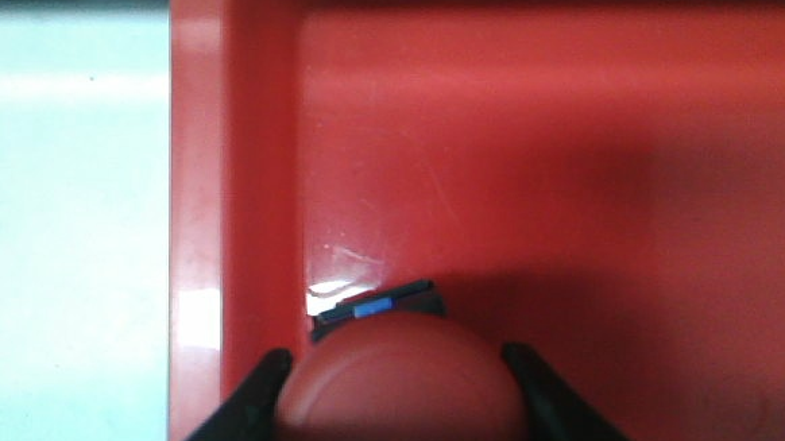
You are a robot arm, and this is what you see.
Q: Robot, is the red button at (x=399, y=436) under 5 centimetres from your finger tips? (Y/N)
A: Y
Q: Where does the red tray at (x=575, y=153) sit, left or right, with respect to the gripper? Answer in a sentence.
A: Relative to my fingers, the red tray at (x=575, y=153) is on my right.
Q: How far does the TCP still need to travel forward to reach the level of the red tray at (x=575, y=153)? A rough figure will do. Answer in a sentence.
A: For the fingertips to be even with the red tray at (x=575, y=153), the arm must advance 7 centimetres.
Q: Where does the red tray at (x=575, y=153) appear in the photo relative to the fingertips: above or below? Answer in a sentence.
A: In the photo, the red tray at (x=575, y=153) is above the fingertips.
